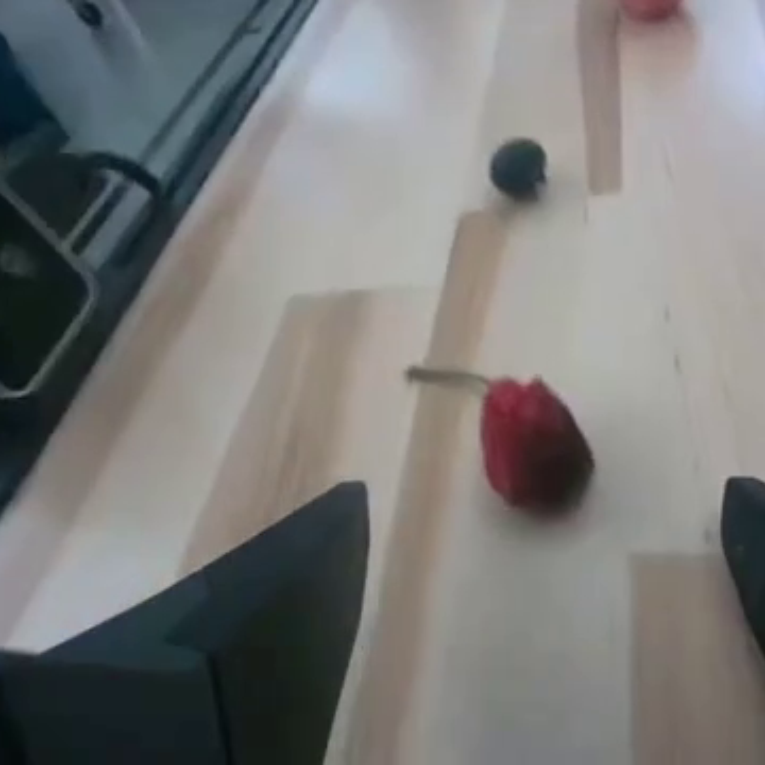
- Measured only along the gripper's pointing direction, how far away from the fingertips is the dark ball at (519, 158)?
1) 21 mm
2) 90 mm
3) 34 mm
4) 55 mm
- 2
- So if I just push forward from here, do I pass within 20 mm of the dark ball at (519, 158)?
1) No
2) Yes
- 1
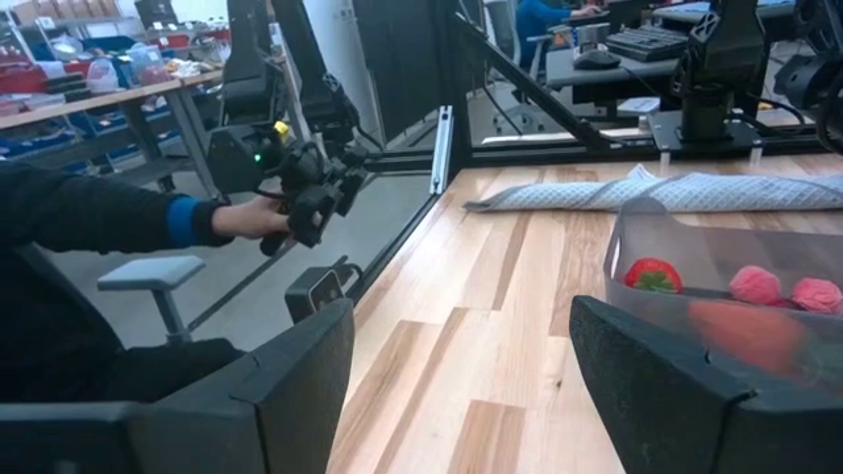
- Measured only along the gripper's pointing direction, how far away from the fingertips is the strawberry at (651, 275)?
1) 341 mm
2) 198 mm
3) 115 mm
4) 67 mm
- 2
